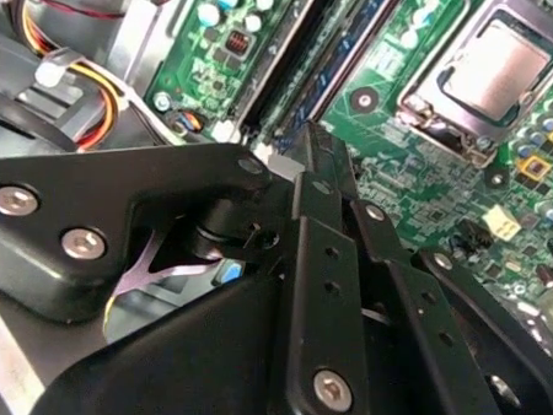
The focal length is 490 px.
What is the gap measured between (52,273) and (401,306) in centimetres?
6.1

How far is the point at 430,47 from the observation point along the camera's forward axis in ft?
0.630

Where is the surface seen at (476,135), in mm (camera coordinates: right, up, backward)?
(86, 31, -208)

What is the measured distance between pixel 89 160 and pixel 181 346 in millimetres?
42

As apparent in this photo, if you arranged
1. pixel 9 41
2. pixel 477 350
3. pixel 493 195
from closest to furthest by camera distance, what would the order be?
pixel 477 350 < pixel 9 41 < pixel 493 195

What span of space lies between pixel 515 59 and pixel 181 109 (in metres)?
0.138

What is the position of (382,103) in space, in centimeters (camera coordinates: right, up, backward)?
(4.5, 4.4, -20.6)

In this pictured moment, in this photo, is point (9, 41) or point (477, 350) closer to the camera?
point (477, 350)

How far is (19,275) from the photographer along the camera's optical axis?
70 millimetres

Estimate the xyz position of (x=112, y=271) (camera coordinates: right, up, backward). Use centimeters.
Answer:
(-2.4, -1.0, -7.3)

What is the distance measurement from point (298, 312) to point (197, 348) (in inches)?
0.64

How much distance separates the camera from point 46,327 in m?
0.073

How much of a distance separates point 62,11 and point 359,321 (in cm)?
18.7

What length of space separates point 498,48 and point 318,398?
172 millimetres

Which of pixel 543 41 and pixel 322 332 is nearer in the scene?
pixel 322 332

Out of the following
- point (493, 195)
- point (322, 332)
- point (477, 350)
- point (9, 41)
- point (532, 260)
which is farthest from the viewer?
point (532, 260)

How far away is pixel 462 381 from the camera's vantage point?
0.079 meters

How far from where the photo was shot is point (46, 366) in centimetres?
6.8

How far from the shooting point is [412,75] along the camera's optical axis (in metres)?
0.198

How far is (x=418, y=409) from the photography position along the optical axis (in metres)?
0.078

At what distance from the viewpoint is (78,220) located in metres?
0.078

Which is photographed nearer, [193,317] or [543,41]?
[193,317]

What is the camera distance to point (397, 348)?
0.090 metres
